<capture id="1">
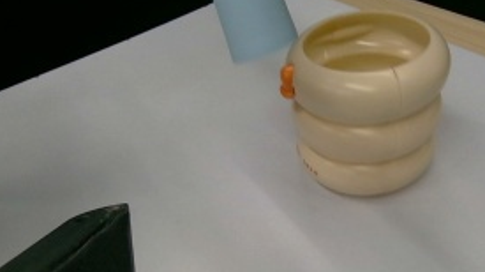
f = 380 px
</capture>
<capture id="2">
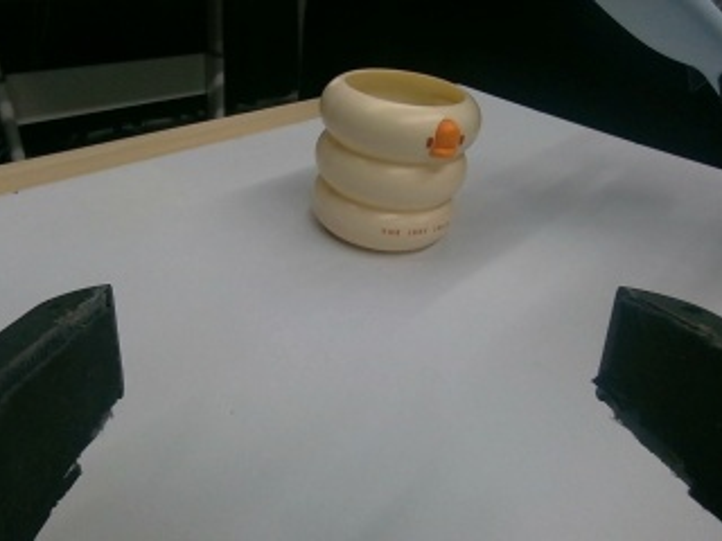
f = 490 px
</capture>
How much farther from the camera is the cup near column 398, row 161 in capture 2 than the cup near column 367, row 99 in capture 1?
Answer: 7.8 cm
